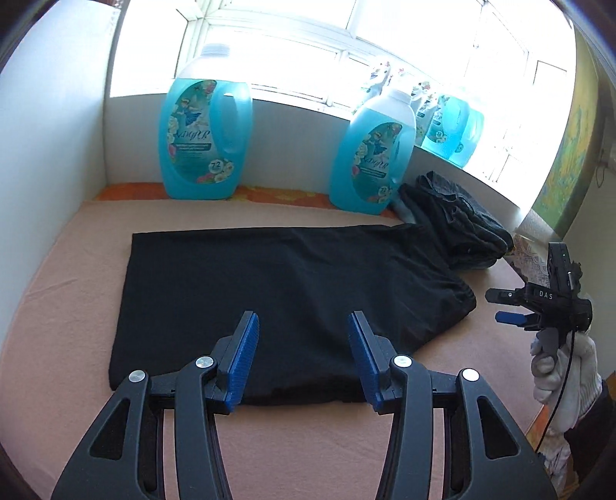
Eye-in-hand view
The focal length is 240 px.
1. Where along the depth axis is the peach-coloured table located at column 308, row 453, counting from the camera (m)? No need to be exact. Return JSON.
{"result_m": 0.13}
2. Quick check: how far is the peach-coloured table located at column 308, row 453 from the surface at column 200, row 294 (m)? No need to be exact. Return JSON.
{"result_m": 0.18}
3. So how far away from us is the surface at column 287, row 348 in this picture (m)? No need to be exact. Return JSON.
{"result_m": 0.20}
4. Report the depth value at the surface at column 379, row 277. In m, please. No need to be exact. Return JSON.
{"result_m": 0.32}
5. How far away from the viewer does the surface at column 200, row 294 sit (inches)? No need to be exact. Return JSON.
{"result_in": 9}
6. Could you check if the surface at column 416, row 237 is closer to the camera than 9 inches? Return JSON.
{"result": false}
